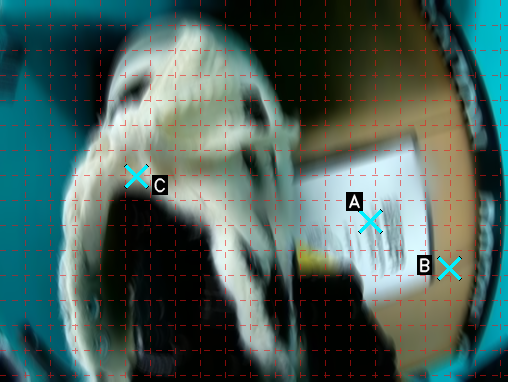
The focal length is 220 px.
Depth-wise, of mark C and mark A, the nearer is mark C.
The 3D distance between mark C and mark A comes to 131 millimeters.
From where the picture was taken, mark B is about 111 millimeters away.
